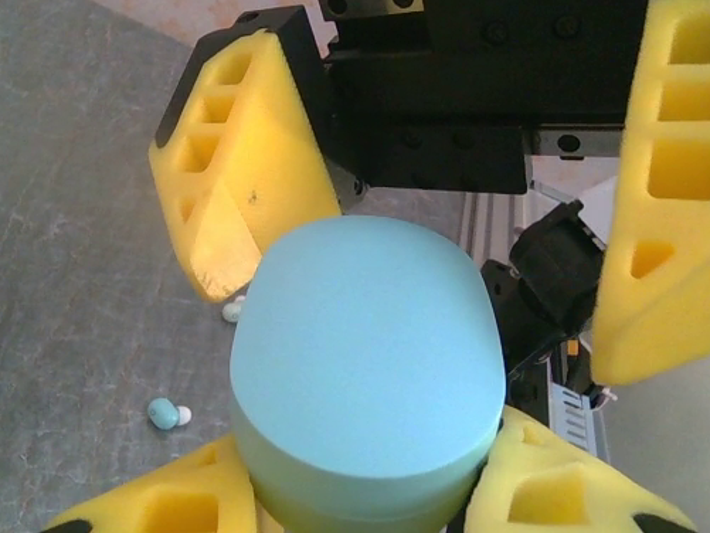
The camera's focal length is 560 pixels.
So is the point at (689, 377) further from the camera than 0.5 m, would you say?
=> Yes.
